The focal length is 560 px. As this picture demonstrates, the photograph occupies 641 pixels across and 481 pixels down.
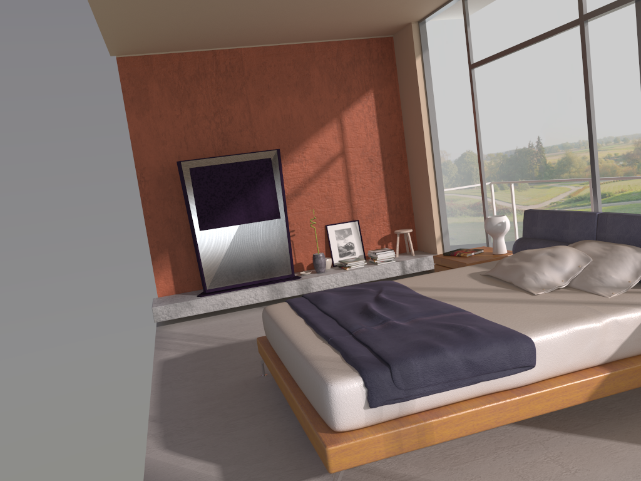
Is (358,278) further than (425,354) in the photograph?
Yes

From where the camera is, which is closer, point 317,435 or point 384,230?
point 317,435

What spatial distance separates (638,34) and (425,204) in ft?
11.7

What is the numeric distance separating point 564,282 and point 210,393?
102 inches

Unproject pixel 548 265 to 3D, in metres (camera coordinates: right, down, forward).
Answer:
(1.49, 0.17, 3.61)

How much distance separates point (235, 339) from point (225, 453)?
91.7 inches

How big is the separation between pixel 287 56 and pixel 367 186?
1.95 meters

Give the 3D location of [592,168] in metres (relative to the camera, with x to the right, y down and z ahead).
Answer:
(2.18, -0.57, 4.44)

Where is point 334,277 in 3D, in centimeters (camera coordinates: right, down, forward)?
(17, 45, 676)

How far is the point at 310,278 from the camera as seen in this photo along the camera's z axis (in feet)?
21.9

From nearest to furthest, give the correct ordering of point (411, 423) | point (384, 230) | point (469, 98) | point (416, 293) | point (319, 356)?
point (411, 423) < point (319, 356) < point (416, 293) < point (384, 230) < point (469, 98)

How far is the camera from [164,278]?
6.79 meters

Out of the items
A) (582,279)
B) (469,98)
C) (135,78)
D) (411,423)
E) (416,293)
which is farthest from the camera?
(469,98)

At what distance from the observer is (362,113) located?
23.9 ft

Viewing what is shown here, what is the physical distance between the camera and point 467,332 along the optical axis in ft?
9.17

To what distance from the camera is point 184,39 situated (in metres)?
6.14

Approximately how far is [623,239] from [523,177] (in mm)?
19892

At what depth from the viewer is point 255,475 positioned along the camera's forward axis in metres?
2.88

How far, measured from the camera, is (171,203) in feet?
22.1

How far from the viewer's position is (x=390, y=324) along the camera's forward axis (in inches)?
122

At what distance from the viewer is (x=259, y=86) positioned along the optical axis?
22.7 feet

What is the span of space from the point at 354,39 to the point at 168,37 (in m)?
2.45

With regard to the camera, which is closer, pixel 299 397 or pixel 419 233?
pixel 299 397
